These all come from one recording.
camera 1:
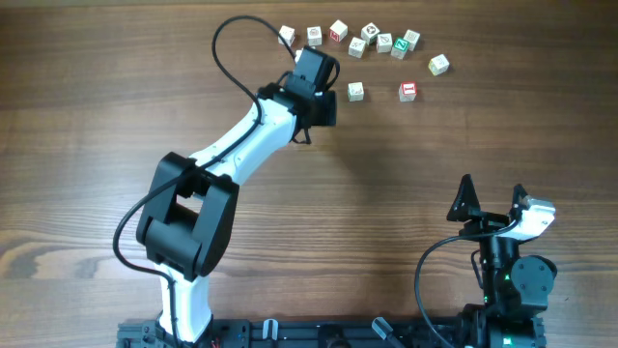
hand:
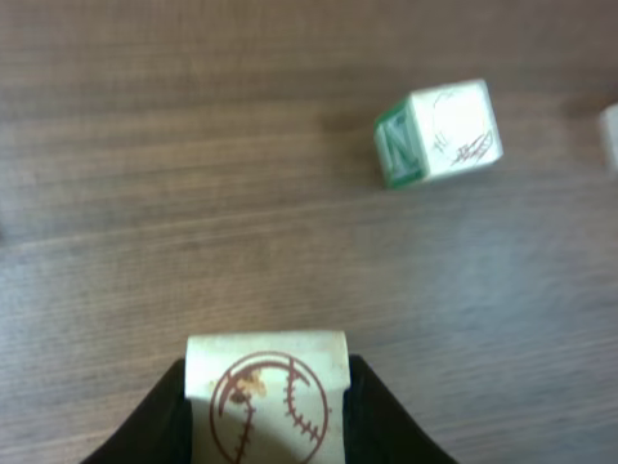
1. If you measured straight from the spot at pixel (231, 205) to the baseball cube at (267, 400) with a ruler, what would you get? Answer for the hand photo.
approx. 9.8 cm
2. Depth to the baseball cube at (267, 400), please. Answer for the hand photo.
approx. 7.5 cm
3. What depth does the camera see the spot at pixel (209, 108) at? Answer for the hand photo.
approx. 16.1 cm
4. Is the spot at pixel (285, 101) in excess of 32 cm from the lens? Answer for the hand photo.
nope
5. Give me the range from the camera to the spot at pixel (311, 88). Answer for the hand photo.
approx. 17.3 cm
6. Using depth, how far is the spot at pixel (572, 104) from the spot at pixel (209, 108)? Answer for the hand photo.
approx. 17.0 cm
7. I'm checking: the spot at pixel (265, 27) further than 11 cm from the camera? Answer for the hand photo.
yep
